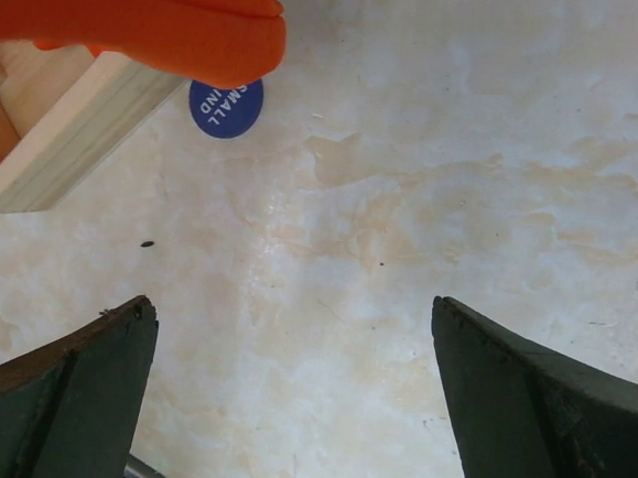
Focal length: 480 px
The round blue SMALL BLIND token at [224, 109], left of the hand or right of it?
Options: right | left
left
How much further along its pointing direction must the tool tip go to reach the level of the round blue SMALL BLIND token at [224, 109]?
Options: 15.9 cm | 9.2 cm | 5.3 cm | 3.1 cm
15.9 cm
